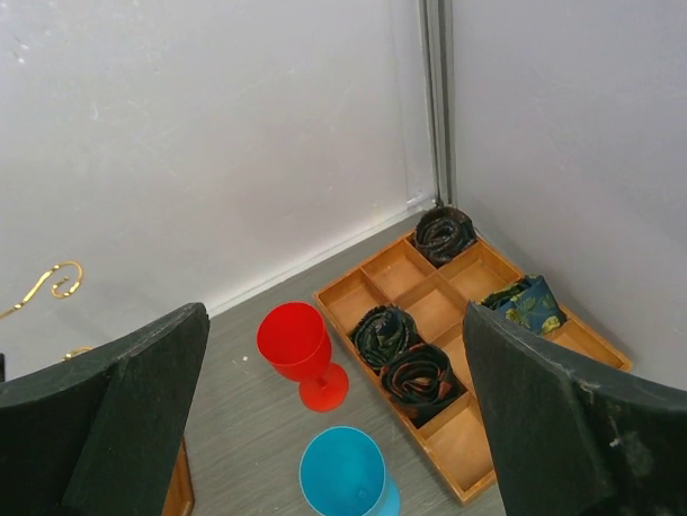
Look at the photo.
Q: Is the tray at (x=464, y=447) nearer the camera than the point at (x=122, y=353), or is it the reverse?
A: the point at (x=122, y=353)
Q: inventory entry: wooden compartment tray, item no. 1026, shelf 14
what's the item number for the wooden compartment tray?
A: the item number is 1026.
Q: quick q: the point at (x=10, y=52) under 60 centimetres from the cam? (Y/N)
A: Y
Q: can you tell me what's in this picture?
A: a gripper's two dark fingers are over a grey wood-look surface with a red goblet, a blue cup and a divided wooden tray holding some rolled or folded dark patterned cloths, with pale walls behind.
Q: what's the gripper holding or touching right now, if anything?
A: nothing, as far as i can see
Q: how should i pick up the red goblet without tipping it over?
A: grip it gently around the bowl or stem and lift it straight up, without squeezing too hard.
